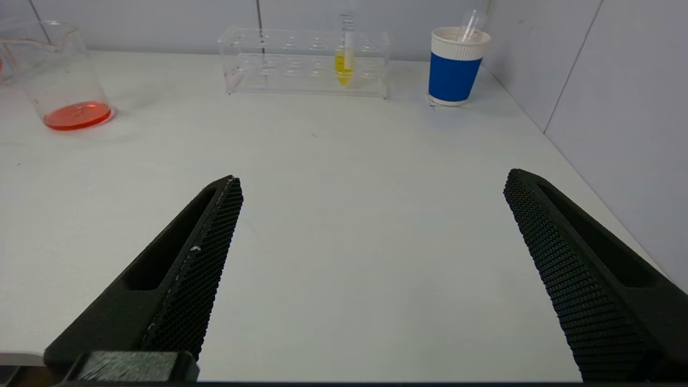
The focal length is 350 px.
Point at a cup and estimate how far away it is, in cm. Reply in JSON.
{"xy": [457, 55], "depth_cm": 44.9}
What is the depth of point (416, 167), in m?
0.381
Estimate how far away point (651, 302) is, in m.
0.071
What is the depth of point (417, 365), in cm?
21.5
